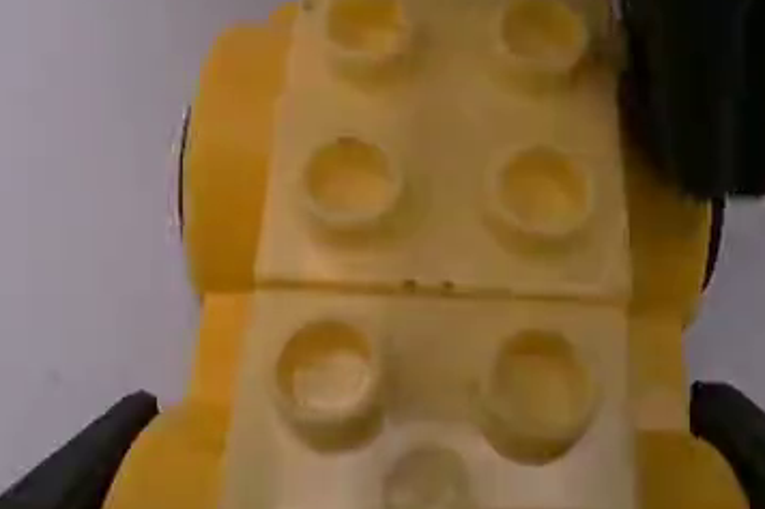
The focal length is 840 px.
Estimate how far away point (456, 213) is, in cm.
7.0
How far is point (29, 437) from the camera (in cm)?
10.3
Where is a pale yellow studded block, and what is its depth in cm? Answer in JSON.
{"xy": [445, 153], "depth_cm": 7.3}
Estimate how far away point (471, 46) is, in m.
0.079
